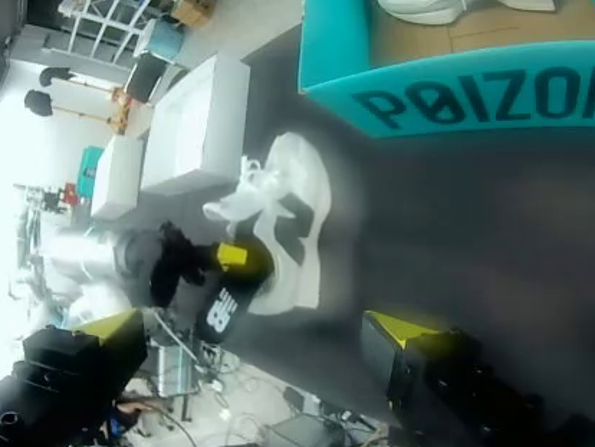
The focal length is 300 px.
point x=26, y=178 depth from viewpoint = 290.2 centimetres
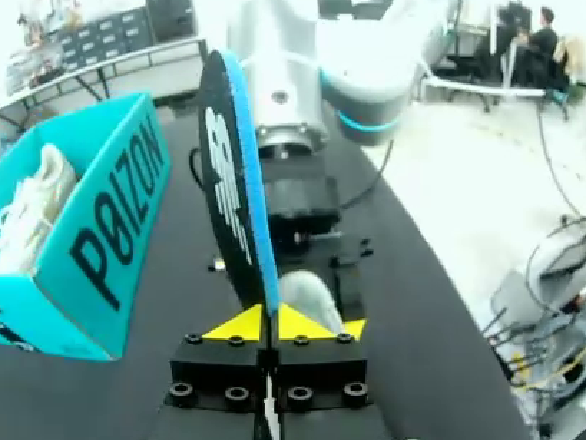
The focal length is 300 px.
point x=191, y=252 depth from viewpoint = 39.5 centimetres
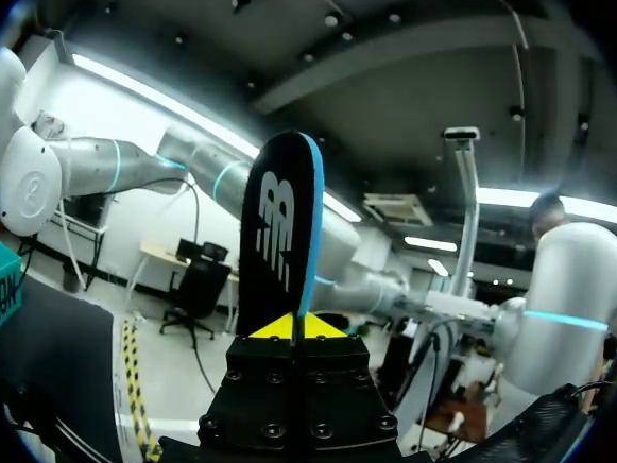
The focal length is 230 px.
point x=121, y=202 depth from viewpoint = 206.7 centimetres
